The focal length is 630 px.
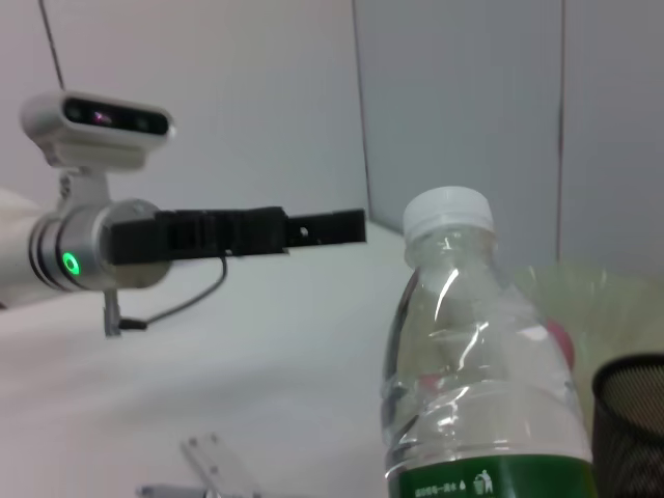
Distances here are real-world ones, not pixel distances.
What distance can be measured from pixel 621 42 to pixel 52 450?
57.1cm

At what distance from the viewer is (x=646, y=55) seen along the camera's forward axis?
0.510 metres

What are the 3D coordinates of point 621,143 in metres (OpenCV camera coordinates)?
(0.246, -0.093, 0.552)

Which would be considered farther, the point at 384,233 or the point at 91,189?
the point at 384,233

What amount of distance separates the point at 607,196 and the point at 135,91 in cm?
56.1

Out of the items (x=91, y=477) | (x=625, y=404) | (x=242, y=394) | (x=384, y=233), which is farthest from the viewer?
(x=384, y=233)

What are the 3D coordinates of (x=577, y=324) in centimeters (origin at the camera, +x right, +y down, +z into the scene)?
(21.9, 6.8, 58.2)

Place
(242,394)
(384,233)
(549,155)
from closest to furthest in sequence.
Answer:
1. (242,394)
2. (549,155)
3. (384,233)

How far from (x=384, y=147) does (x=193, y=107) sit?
0.268 meters

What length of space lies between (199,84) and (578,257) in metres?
0.511

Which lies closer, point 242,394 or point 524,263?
point 242,394

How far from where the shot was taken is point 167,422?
528 mm

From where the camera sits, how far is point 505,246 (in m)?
0.722

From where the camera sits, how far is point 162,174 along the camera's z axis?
32.96 inches

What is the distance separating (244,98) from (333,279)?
10.94 inches

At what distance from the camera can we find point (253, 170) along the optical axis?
89.1 cm

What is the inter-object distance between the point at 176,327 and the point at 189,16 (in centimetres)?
38.5

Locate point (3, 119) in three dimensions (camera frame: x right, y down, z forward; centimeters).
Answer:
(-38.7, -15.0, 73.1)

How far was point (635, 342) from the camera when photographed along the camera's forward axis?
53.7 cm

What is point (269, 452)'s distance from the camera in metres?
0.478

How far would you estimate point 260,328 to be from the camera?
2.226ft

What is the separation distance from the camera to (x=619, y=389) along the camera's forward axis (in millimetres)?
362

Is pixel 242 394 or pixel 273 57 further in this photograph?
pixel 273 57
